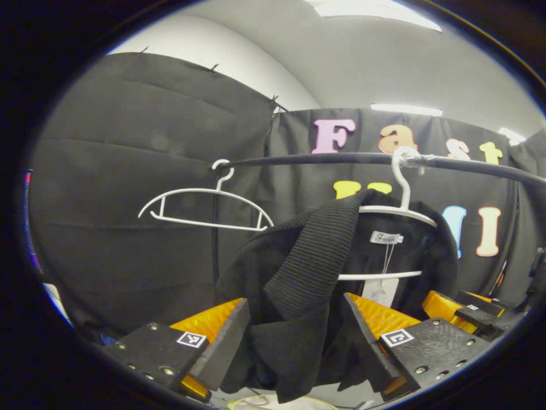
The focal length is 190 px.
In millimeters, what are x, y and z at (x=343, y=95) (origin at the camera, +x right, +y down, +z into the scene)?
(971, -1829, 2055)

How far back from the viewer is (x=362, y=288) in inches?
7.79

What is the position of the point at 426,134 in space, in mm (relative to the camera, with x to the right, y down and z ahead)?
(951, -519, 752)

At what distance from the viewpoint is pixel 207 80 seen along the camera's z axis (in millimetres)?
794

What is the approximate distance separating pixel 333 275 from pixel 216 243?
0.462 meters

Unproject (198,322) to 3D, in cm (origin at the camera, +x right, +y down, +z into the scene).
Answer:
(-5.3, 8.9, 9.1)

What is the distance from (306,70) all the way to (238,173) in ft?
5.792

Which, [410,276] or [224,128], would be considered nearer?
[410,276]

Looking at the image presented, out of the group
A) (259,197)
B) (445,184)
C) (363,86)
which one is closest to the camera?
(445,184)

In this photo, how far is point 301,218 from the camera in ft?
0.565

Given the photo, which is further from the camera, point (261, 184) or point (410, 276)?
point (261, 184)

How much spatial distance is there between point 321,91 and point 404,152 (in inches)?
103.13

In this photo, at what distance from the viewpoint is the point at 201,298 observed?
1.008 m

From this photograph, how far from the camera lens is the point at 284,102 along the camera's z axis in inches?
62.37

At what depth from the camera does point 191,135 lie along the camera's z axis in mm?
831

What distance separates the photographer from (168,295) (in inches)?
32.45

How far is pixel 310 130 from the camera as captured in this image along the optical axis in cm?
120.5

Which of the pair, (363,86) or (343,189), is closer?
(343,189)

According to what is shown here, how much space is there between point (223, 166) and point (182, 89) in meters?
0.740

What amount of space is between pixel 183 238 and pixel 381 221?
0.990 meters

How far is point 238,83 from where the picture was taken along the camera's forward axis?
0.973 meters

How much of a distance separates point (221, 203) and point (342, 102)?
2.561 metres

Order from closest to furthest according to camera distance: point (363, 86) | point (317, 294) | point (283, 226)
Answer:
1. point (317, 294)
2. point (283, 226)
3. point (363, 86)
